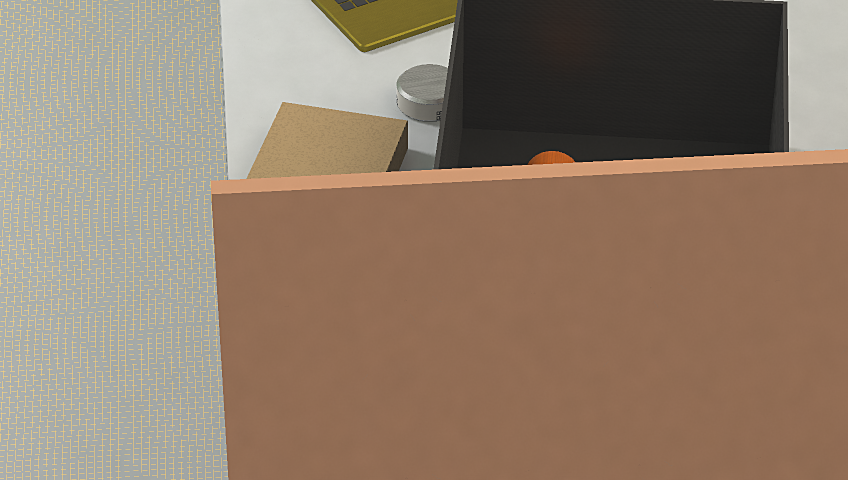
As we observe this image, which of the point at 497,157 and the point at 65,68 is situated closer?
the point at 497,157

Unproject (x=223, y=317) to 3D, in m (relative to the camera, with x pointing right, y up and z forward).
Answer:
(-0.190, -0.073, 2.731)

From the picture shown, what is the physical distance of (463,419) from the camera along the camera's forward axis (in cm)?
284.0

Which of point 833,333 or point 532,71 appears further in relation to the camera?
point 532,71

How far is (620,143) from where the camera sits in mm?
3650

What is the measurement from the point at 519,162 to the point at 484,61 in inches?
5.28

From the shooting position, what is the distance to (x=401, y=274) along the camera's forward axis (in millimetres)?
2715

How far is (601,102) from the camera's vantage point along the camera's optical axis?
3.63 metres

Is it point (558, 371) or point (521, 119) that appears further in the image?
point (521, 119)

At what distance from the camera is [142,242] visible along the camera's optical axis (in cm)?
445.2

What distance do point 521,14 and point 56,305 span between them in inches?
43.28

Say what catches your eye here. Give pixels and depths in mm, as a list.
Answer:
- can [422, 92]: 3679 mm

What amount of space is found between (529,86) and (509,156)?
0.09 m

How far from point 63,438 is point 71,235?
45.6cm

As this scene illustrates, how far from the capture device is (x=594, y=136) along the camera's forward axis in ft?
12.01

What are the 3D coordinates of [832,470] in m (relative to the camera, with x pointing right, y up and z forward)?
(0.414, -0.234, 2.927)

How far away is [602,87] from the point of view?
361.3 cm

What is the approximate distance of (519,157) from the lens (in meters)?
3.63
